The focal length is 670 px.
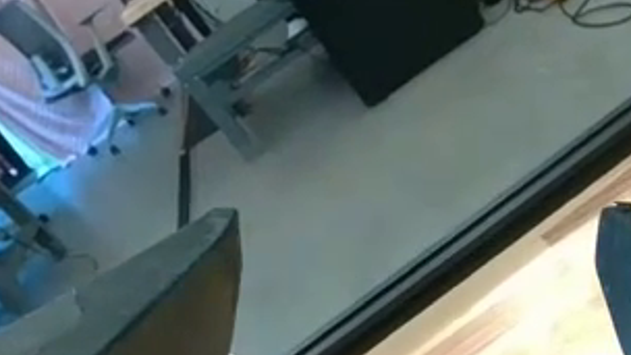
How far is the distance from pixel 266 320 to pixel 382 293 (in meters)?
1.73

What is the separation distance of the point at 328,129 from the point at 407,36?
520 mm

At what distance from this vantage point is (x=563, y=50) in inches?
88.41

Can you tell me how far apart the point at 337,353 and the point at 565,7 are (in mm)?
2403

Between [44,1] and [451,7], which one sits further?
[44,1]

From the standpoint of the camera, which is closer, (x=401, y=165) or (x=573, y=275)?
(x=573, y=275)

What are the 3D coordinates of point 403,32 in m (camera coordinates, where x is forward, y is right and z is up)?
(2.668, 0.359, 0.588)

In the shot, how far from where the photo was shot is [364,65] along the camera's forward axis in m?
2.69

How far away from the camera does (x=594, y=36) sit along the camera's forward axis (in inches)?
86.54

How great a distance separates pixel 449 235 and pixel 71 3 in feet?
12.96

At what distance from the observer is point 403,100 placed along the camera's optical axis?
8.735 ft

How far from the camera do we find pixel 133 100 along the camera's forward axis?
4.17 metres

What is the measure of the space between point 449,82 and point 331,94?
75.1 centimetres

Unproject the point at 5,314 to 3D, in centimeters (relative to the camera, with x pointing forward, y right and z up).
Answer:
(321.6, -140.6, -61.6)

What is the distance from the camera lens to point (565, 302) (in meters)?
0.33

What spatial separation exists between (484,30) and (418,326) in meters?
2.51

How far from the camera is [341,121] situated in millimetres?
2874

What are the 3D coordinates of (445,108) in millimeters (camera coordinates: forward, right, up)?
(2423, 476, 251)

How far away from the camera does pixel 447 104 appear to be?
2440mm

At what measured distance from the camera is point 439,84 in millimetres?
2590

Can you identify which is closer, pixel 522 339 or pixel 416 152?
pixel 522 339

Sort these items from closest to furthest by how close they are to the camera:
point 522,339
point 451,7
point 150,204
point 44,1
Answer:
point 522,339
point 451,7
point 150,204
point 44,1

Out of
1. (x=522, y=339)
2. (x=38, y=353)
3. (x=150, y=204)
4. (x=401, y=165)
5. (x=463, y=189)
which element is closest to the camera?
(x=38, y=353)
